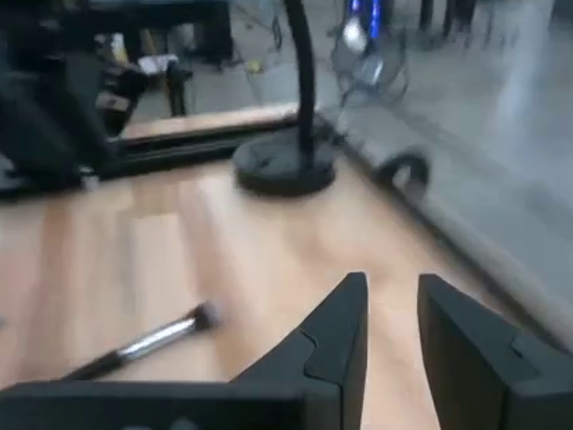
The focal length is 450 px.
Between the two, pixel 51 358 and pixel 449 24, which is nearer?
pixel 51 358

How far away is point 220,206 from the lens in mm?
514

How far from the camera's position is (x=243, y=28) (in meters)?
4.591

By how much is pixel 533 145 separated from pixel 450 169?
649 mm

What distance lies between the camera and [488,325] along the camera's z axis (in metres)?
0.073

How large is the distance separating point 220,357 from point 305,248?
0.142 metres

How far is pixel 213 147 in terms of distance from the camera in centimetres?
60.9

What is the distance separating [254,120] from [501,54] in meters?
4.360

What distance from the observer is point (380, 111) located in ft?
9.980

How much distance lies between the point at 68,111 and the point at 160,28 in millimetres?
786

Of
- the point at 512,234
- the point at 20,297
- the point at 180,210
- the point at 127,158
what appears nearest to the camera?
the point at 20,297

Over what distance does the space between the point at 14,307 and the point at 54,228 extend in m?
0.115

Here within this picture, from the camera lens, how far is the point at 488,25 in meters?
4.526

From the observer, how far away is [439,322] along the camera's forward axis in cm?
8.3

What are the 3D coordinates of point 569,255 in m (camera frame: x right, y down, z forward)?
(1.142, 0.163, 1.670)

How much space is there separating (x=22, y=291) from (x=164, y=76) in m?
1.031

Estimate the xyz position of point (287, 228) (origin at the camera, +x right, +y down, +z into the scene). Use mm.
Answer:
(3, 14, 471)

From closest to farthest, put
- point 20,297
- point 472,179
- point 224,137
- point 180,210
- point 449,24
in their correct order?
point 20,297
point 180,210
point 224,137
point 472,179
point 449,24

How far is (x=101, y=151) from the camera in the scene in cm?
26.0

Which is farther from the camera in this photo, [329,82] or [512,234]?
[329,82]

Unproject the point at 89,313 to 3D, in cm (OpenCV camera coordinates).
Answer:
(-15.8, 7.9, 38.7)

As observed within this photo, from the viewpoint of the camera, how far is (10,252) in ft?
1.519

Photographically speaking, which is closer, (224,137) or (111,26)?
(224,137)
